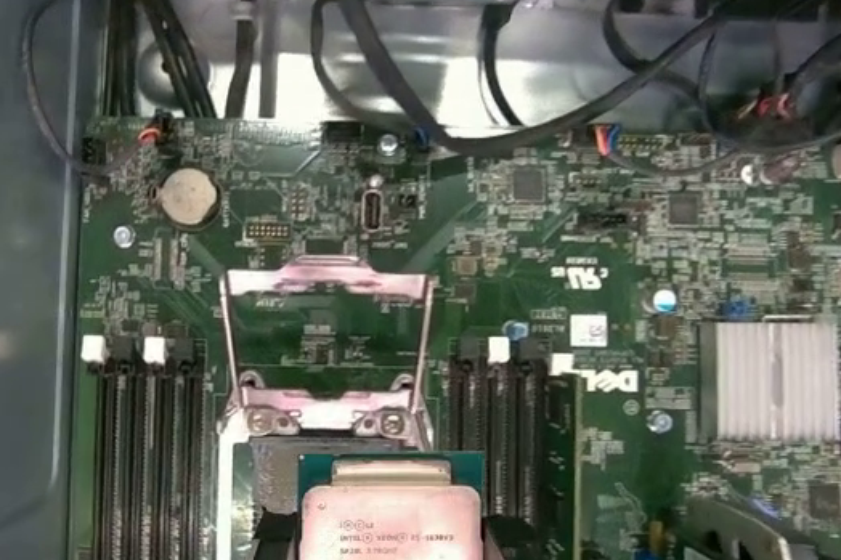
[request] To look directly at the motherboard at column 642, row 342, should a person sharing the camera's viewpoint turn right or left?
[reply] Right
[request] I want a half-size crop that includes the part of the motherboard at column 642, row 342. Which half do I discard, left or right?
[reply] Left
